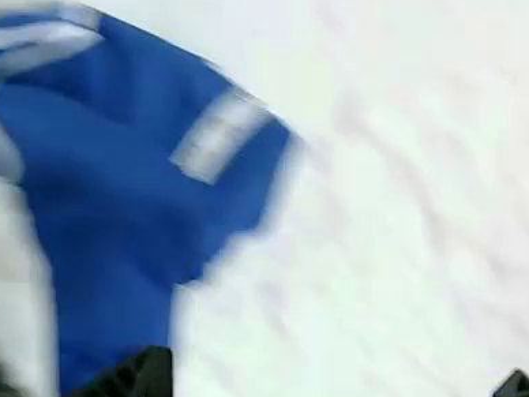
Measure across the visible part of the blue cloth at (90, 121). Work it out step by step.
Physical span ≈ 10.5 cm
Opposite edges: (25, 13), (187, 281)
Span in the image = √((187 - 25)² + (281 - 13)²) = 313 px
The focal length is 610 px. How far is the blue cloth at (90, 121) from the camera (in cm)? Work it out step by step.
Distance = focal length × physical span / span in the image = 610 × 10.5 / 313 = 20.5 cm
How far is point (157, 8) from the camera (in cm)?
22.6
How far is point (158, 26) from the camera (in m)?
0.227
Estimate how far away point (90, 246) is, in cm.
19.8
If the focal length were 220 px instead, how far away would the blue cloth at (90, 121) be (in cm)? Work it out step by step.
Distance = focal length × physical span / span in the image = 220 × 10.5 / 313 = 7.4 cm
